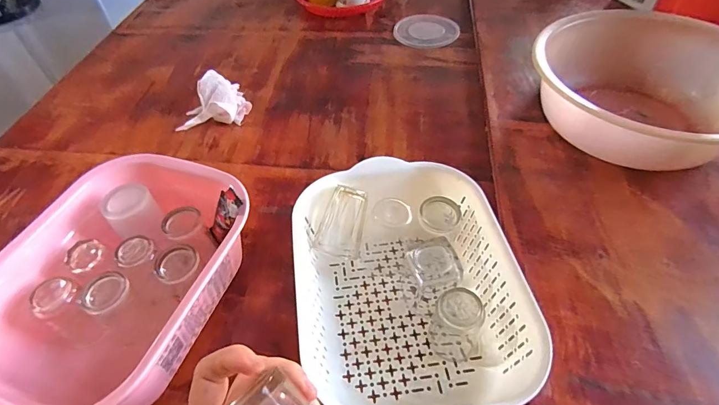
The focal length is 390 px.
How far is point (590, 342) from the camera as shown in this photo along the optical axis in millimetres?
435

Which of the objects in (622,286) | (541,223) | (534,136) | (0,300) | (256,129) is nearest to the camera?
(0,300)

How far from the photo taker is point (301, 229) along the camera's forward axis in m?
0.458

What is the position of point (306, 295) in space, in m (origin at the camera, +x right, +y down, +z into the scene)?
(-0.056, 0.096, 0.405)

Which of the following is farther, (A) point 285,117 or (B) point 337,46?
(B) point 337,46

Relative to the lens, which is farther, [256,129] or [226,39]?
[226,39]

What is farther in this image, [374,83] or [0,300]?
[374,83]

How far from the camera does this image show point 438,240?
1.485 feet

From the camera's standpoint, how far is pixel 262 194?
0.605 metres

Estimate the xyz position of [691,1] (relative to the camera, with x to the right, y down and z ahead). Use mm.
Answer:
(544, -331, 677)

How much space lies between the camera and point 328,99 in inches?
29.94

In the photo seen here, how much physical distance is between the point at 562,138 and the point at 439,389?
430 millimetres

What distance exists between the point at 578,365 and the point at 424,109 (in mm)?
471

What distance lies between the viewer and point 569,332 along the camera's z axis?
1.451ft

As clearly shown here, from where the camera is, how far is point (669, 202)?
0.566 meters

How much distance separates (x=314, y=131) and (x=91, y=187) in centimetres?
35.7

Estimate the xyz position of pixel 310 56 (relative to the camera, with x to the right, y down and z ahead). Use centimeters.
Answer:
(-11.2, -32.5, 86.4)

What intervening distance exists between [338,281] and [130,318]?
26.0 centimetres

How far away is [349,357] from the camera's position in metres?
0.442

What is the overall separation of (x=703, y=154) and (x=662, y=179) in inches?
2.30

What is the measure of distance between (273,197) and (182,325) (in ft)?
0.820

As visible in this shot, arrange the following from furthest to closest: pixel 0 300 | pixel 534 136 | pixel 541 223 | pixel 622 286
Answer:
pixel 534 136, pixel 541 223, pixel 622 286, pixel 0 300

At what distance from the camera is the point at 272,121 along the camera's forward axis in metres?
0.720
